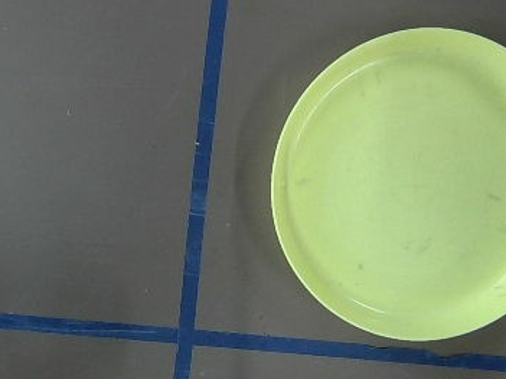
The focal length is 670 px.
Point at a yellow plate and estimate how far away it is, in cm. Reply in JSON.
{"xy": [425, 189], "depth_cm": 40.5}
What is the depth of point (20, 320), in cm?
40.9
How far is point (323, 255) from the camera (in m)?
0.405
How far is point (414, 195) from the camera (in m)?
0.405
